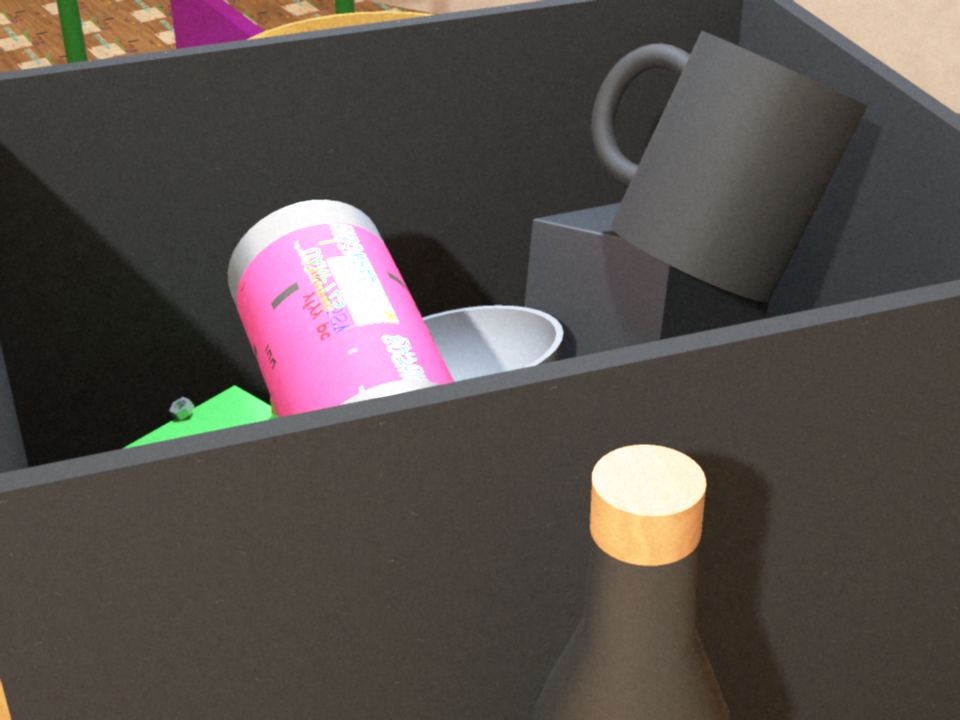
Guess how far the nut located at (181, 408) is from the lens. I need it in centimetres. Round it.
71
In this picture, how far from the camera is the mug located at (725, 161) (centimetres)? Round it.
57
Depth of the surface at (26, 655) from the viewer (centimetres)? Round it.
44
Which of these two is further from the camera: the surface at (453, 687), the surface at (791, 64)?
surface at (791, 64)
what is distance of the surface at (404, 263) to the camera
I need it in centimetres. Round it.
76
Depth comparison between the surface at (641, 65) and the surface at (465, 254): which is farther?
surface at (465, 254)
